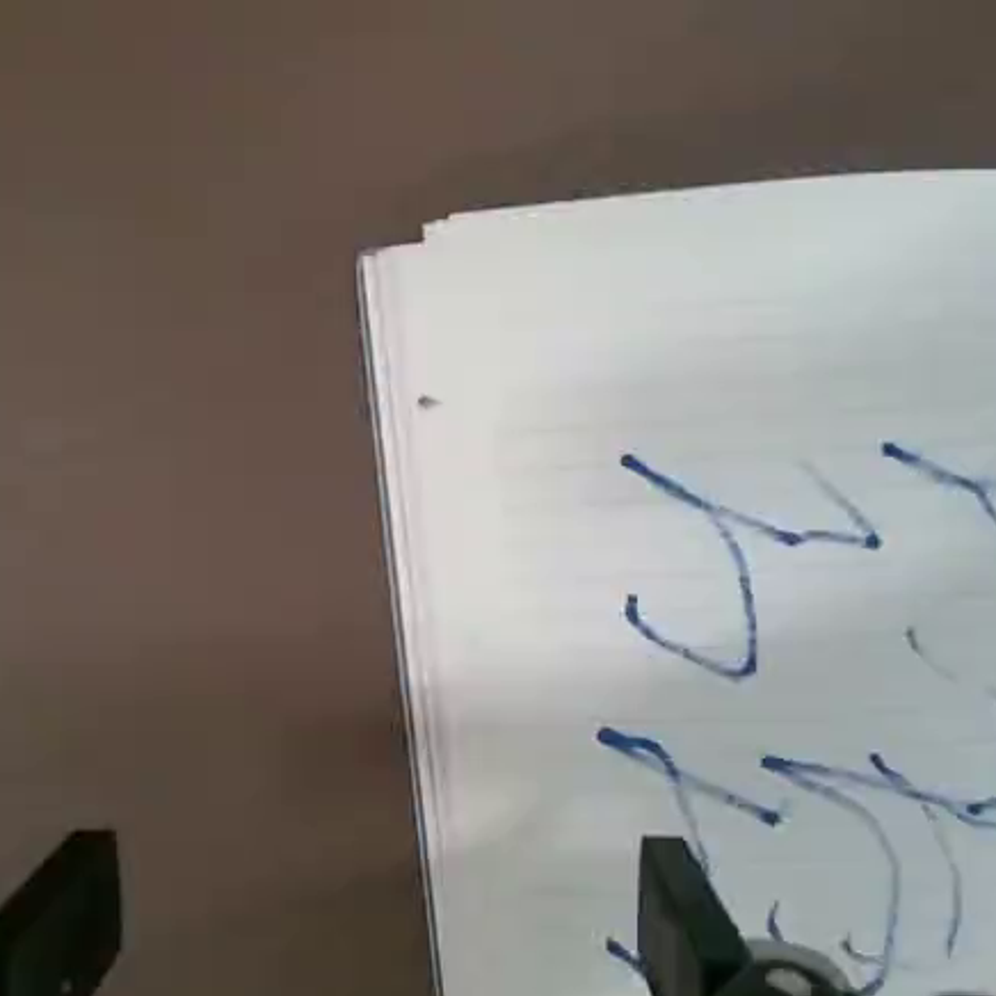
pointing at the notebook located at (770, 501): required horizontal and vertical move
A rough figure will do. Tell me briefly. -> Shift it 80 mm right and 59 mm up.
how far ahead along the gripper direction is the notebook located at (770, 501)
A rough figure will do. Tell me briefly. -> 41 mm from the fingertips.
